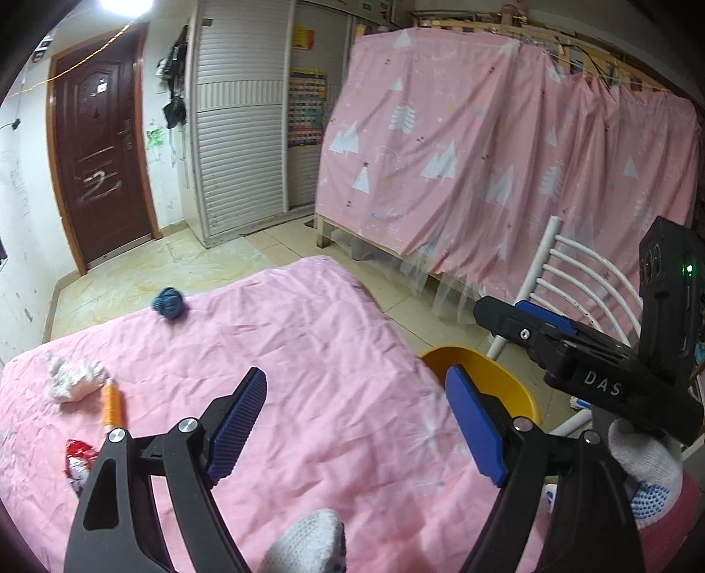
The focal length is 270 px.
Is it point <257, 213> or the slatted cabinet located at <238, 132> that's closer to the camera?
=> the slatted cabinet located at <238, 132>
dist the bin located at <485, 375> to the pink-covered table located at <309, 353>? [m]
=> 0.31 metres
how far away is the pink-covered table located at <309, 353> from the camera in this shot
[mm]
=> 240 millimetres
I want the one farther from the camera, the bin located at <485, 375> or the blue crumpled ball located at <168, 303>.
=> the bin
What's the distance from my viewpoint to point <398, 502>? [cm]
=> 14 centimetres
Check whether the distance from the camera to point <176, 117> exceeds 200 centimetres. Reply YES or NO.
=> NO
